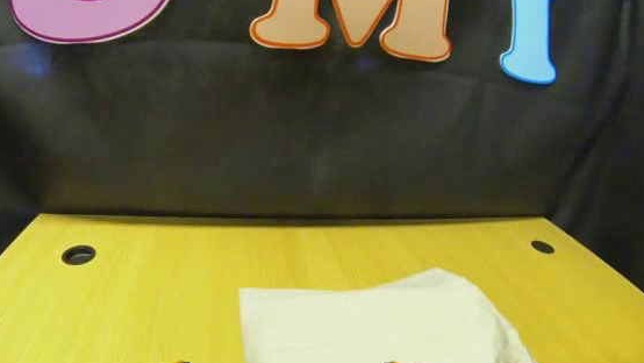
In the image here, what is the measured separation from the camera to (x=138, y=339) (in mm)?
344

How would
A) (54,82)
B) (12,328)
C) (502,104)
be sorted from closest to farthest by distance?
(12,328) < (54,82) < (502,104)

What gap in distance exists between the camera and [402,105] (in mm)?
566

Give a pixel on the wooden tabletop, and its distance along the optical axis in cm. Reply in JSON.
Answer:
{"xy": [109, 320], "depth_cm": 36.1}

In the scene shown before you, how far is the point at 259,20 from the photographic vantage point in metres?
0.449

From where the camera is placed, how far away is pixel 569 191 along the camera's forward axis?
76.9 centimetres

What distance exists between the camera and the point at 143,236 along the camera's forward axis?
542 mm

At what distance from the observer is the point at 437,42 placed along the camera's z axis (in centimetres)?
52.3

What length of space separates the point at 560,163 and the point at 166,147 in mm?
799

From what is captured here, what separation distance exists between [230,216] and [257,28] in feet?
1.142

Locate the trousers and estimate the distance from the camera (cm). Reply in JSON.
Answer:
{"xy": [371, 349], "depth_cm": 30.4}

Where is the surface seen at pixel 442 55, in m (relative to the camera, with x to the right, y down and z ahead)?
(0.191, -0.227, 0.537)

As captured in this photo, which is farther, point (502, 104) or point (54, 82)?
point (502, 104)

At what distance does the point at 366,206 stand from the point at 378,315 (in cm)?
30.9

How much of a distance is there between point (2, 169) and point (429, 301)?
66.2 cm

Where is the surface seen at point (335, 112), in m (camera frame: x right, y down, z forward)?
(0.021, -0.117, 0.546)

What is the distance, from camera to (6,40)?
354mm

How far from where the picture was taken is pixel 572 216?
32.18 inches
